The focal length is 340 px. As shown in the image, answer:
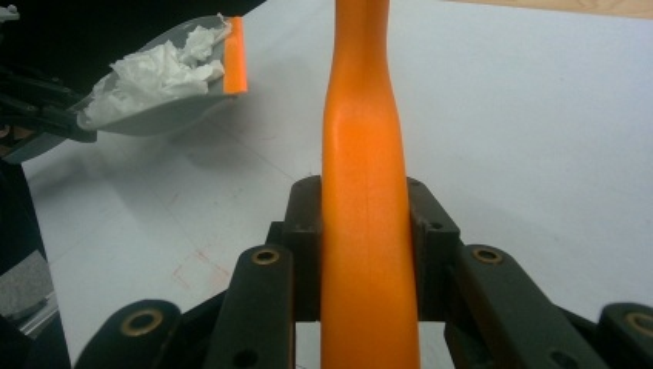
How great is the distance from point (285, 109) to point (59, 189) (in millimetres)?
267

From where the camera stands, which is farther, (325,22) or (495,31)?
(325,22)

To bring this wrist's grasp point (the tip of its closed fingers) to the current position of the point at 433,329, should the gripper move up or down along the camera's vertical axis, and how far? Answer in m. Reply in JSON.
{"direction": "down", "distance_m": 0.068}

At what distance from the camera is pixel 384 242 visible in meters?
0.081

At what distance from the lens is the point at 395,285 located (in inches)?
3.04

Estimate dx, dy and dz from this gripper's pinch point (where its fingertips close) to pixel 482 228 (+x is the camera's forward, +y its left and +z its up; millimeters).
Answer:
(91, -87, -18)

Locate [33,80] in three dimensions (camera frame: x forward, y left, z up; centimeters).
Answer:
(30.4, 26.8, 9.6)

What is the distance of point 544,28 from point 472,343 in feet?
1.161

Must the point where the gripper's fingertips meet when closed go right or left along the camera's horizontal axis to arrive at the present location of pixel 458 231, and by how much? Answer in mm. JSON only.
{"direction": "right", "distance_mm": 21}

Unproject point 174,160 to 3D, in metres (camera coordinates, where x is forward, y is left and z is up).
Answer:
(0.342, 0.154, 0.025)

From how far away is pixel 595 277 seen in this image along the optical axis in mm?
170

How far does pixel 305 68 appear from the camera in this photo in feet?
1.270

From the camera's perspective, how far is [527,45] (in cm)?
30.5

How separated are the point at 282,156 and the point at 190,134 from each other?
0.431ft

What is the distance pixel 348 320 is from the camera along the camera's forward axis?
0.245ft

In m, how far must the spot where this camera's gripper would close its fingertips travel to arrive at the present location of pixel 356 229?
0.030

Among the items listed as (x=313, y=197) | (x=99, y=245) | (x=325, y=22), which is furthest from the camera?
(x=325, y=22)

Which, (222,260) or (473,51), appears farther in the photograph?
(473,51)

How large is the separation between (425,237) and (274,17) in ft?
1.700

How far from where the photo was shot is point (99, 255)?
282 mm

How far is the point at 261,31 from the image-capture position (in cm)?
48.9

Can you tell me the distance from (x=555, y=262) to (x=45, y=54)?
23.81 inches

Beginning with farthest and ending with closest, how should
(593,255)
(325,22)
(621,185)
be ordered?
(325,22) → (621,185) → (593,255)

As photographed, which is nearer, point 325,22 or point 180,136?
point 180,136

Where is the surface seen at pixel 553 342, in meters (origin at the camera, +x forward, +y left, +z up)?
(0.049, -0.033, -0.023)

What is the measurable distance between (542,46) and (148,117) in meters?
0.339

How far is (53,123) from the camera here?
0.283 metres
